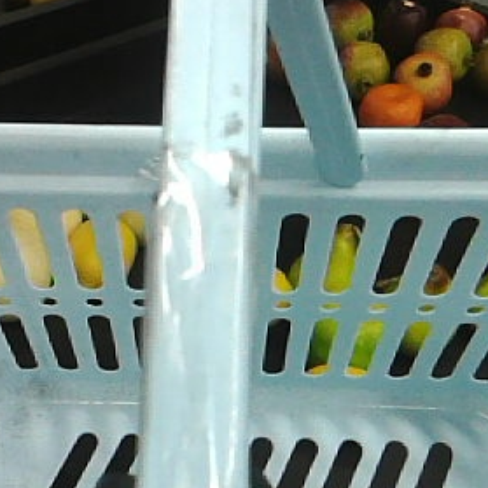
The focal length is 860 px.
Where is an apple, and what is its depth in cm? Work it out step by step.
Pixel: (424, 70)
Opposite edges: (408, 56), (448, 102)
Apparent span = sqrt((448 - 408)^2 + (102 - 56)^2) = 61 px
True span: about 7.3 cm
Distance from the camera = focal length * true span / apparent span = 860 * 7.3 / 61 = 102.9 cm
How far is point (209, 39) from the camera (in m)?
0.121
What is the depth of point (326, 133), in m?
0.203
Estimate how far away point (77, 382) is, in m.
0.343
